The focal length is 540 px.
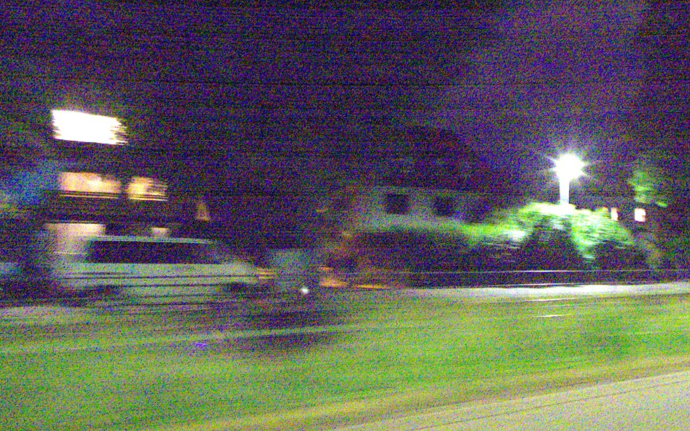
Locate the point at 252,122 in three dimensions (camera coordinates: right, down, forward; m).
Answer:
(-2.33, -2.27, 14.10)

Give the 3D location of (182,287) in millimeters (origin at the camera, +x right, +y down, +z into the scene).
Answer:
(-3986, 1728, 13647)

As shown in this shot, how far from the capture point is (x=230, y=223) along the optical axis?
70.8 feet

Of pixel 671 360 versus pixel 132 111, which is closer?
pixel 671 360

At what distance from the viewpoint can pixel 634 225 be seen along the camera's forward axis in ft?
150

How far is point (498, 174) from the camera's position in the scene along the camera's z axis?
4013 centimetres

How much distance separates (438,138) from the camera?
135 ft

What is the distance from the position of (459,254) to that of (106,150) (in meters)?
15.4

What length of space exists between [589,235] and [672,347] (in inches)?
925

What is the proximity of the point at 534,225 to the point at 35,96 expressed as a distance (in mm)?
22382

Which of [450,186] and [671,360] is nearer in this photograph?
[671,360]

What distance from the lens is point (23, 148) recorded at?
28376 millimetres

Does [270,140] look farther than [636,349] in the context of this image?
Yes

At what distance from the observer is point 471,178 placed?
38.4m

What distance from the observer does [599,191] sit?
43.4 m

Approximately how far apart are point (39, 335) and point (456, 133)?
122 feet

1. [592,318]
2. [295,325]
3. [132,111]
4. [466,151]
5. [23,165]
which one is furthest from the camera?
[466,151]

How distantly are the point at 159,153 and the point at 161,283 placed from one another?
8.10 meters

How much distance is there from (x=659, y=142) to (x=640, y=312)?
58.8 ft

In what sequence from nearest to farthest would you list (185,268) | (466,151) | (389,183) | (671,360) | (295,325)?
1. (671,360)
2. (295,325)
3. (185,268)
4. (389,183)
5. (466,151)

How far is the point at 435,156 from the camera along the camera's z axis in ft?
124

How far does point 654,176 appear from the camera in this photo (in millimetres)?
22042

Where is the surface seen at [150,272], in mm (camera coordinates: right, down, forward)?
(-4635, 1326, 13353)
